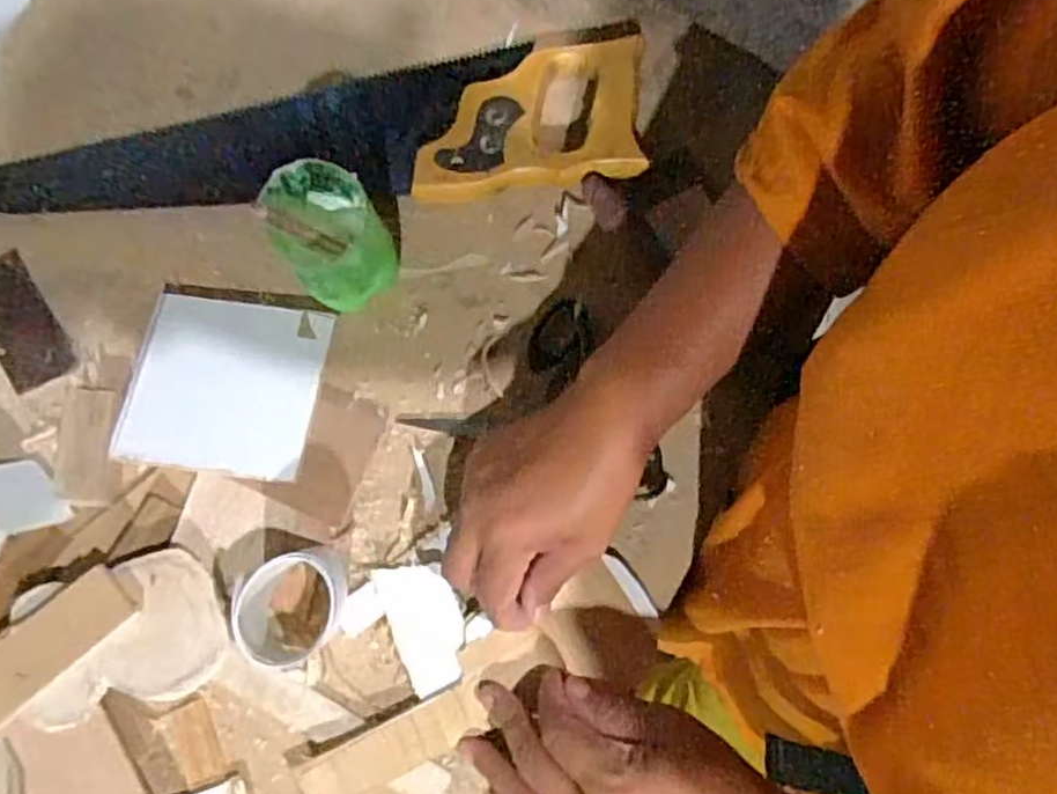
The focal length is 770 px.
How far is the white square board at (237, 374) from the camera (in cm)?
43.1
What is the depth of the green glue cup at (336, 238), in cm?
42.6
